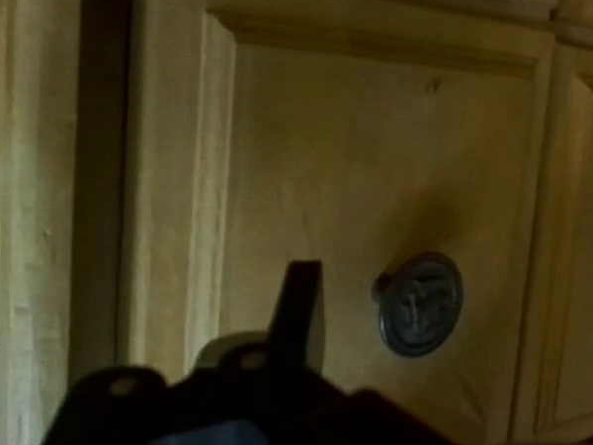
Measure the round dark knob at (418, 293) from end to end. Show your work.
Physical span ≈ 2.9 cm
Opposite edges: (411, 258), (430, 353)
Apparent span = sqrt((430 - 411)^2 + (353 - 258)^2) = 97 px
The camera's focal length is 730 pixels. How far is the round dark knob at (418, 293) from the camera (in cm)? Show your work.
Distance = focal length * physical span / apparent span = 730 * 2.9 / 97 = 21.8 cm
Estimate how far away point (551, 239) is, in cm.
28.0
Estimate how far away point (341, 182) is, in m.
0.208
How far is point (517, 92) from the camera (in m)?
0.252
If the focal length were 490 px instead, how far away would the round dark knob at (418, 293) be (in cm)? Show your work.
Distance = focal length * physical span / apparent span = 490 * 2.9 / 97 = 14.6 cm
